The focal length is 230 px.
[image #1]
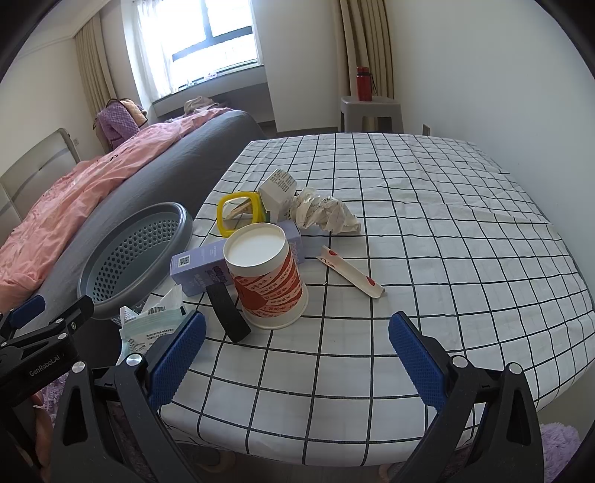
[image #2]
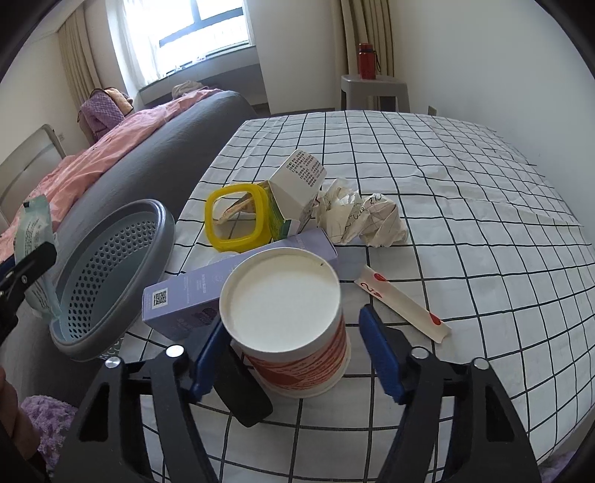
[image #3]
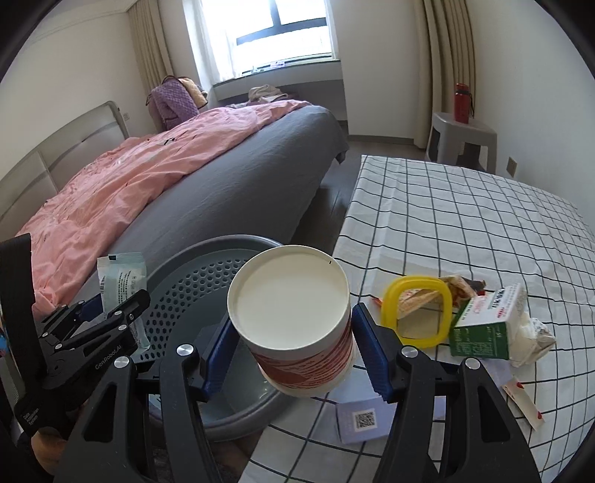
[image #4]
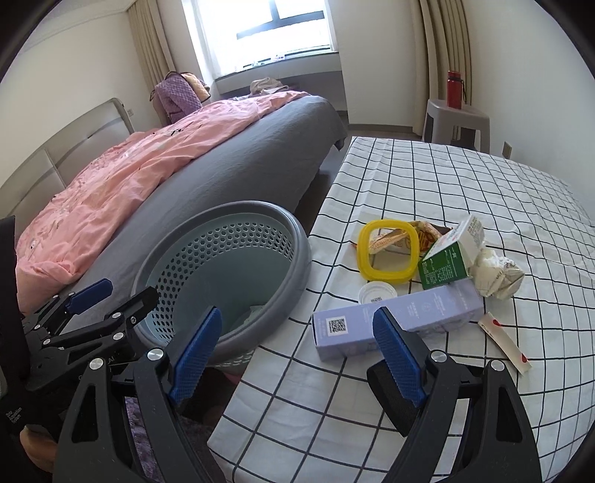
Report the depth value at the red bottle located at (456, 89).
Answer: Approx. 0.64 metres
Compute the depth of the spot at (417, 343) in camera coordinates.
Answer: Approx. 0.08 metres
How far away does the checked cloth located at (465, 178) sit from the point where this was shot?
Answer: Approx. 0.34 metres
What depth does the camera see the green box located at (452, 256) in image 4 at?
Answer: Approx. 0.15 metres
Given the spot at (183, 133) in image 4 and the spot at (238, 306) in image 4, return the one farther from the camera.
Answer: The spot at (183, 133) in image 4
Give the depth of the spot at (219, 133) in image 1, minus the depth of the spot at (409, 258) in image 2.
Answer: 0.66 metres
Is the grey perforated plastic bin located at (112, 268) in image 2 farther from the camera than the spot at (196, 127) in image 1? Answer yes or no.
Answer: No
